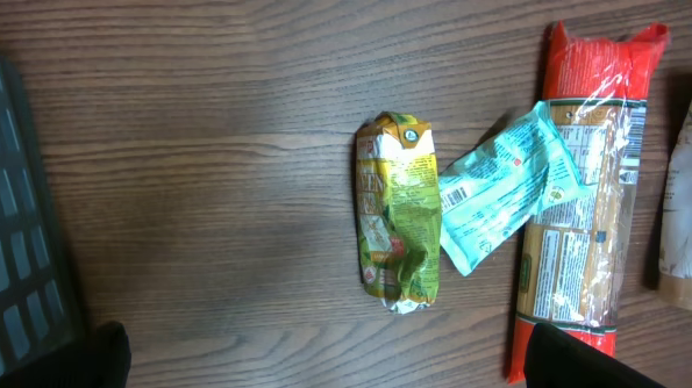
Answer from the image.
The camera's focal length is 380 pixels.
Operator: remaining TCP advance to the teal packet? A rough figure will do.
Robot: It's 20 centimetres.
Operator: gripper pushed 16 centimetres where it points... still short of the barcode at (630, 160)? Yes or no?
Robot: Yes
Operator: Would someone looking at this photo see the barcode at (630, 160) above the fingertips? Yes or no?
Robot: Yes.
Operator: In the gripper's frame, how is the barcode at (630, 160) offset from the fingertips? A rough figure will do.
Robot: It's 24 centimetres to the right, 2 centimetres down and 21 centimetres forward in the gripper's frame.
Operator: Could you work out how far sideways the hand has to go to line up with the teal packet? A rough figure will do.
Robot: Estimate: 15 centimetres to the right.
